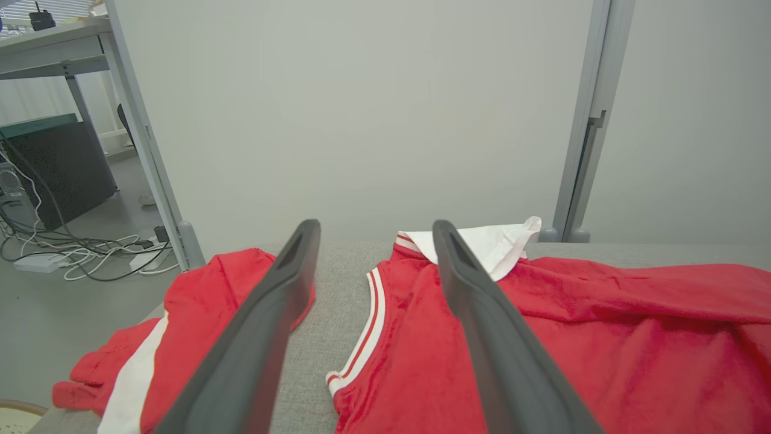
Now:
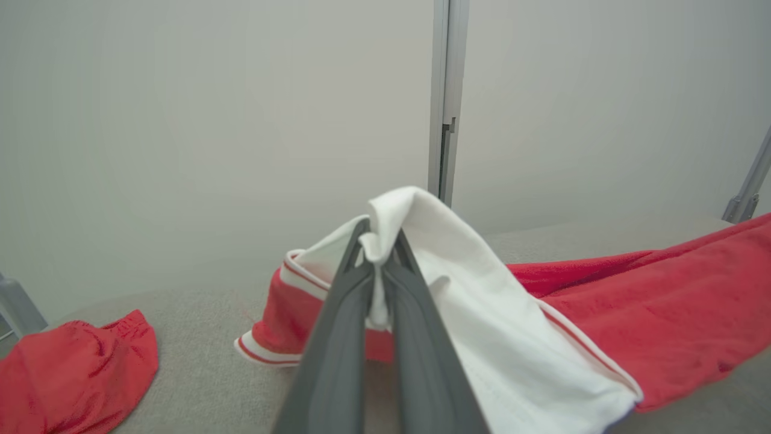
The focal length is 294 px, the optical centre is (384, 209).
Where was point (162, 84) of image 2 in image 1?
[322, 70]
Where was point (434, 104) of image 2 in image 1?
[581, 94]
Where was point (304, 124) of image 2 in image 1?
[439, 110]
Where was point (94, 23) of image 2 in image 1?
[278, 16]
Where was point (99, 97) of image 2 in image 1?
[273, 80]
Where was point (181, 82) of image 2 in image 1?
[337, 68]
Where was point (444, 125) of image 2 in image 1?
[591, 119]
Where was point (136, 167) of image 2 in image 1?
[292, 141]
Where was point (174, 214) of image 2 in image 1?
[315, 184]
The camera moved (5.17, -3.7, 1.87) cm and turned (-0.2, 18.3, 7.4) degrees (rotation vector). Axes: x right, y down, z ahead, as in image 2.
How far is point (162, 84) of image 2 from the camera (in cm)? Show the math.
Match in image 1: (322, 70)
Lens distortion: too large to triangulate
Estimated depth ≈ 51.4 cm
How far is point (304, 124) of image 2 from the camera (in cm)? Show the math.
Match in image 1: (439, 110)
Lens distortion: small
With the camera's turn undone = (439, 110) rotated by (0.2, -18.3, -7.4) degrees = (331, 109)
Shift in x = 331 - 304 = 27 px
Pixels from centre = 331 - 384 = -53 px
Depth = (focal length · move right - pixels from centre · move ahead) / shift = (294 · 5.17 - (-53) · 1.87) / 27 = (1519.98 - (-99.11)) / 27 = 1619.09 / 27 = 60.0 cm
